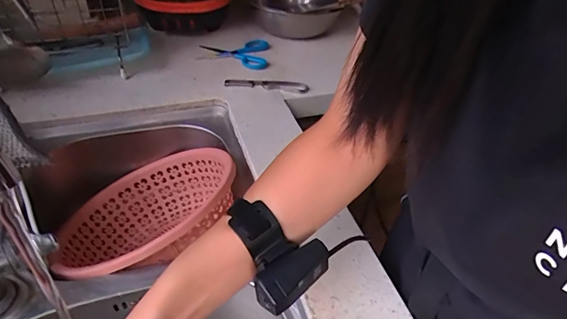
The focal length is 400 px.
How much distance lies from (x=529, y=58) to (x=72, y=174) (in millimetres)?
701

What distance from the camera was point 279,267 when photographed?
1.086ft

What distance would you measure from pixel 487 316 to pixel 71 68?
77.1cm

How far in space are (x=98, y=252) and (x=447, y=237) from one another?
58.4 centimetres

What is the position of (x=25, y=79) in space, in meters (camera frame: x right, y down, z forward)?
(-0.468, -0.146, 0.718)

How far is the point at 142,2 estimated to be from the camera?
2.776 ft

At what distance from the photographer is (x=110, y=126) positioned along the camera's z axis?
0.708m

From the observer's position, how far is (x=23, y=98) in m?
0.709

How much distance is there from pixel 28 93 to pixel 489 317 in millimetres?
800

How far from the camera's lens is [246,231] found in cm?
33.6

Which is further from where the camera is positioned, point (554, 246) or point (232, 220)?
point (232, 220)

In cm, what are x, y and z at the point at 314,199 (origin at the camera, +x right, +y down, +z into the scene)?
(2.8, 3.6, 35.6)

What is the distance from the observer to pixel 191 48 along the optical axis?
894mm

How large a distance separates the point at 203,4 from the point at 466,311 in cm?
79.1

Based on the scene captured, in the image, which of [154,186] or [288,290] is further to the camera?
[154,186]

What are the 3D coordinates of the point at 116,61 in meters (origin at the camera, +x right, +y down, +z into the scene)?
(-0.324, -0.189, 0.767)

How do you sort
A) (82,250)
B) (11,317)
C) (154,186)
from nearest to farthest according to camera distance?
(11,317), (82,250), (154,186)

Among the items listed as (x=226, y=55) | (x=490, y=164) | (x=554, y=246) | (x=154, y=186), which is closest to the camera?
(x=554, y=246)

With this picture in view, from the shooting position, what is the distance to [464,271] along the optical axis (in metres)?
0.303

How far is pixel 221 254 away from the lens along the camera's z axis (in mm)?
338

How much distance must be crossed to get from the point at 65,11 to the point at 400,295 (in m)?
0.750

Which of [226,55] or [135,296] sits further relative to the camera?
[226,55]

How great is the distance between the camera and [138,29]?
78.5cm
